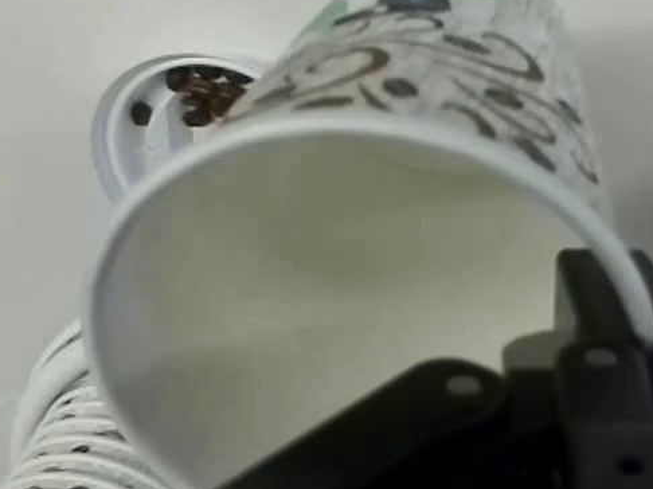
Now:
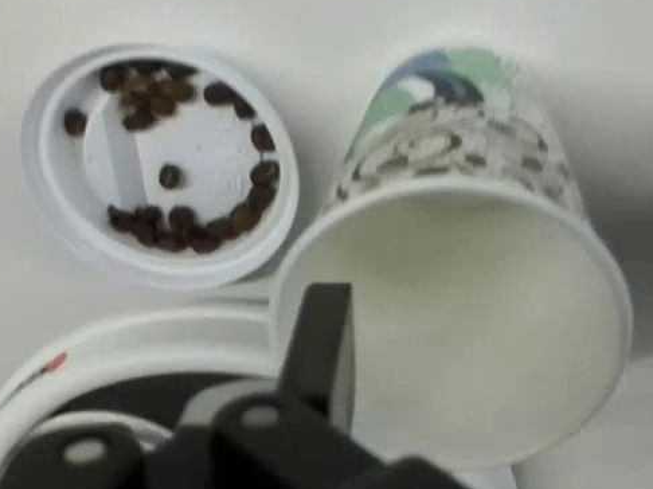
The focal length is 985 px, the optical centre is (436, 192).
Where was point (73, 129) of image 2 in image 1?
[138, 119]
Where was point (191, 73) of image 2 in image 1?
[247, 82]
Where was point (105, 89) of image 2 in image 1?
[170, 88]
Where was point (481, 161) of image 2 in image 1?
moved
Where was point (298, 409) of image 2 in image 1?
on the gripper
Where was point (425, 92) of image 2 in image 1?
moved
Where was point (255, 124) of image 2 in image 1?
hidden
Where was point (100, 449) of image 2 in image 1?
on the gripper
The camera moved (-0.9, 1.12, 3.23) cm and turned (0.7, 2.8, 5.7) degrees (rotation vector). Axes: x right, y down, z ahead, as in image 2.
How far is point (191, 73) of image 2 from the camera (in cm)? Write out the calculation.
Match in image 1: (247, 82)
Lens distortion: small
Without the rotation = (247, 82) rotated by (-0.7, -2.8, -5.7) degrees = (187, 115)
Disparity in y = 115 - 73 = 42 px
Pixels from centre = 115 - 192 = -77 px
Depth = (focal length * move down - pixels from centre * move ahead) / disparity = (985 * 1.12 - (-77) * 3.23) / 42 = (1103.2 - (-248.71)) / 42 = 1351.91 / 42 = 32.2 cm
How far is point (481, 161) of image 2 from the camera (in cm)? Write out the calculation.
Match in image 1: it moved, so can't triangulate
Depth: about 22.7 cm
